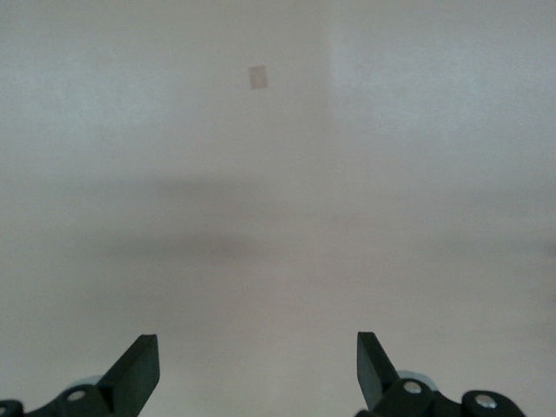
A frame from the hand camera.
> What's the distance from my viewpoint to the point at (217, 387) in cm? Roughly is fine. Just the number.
59
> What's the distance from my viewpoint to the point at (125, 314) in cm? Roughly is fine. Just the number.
57
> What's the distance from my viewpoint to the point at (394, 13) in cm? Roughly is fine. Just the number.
44
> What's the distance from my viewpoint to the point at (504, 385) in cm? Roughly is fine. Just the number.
55
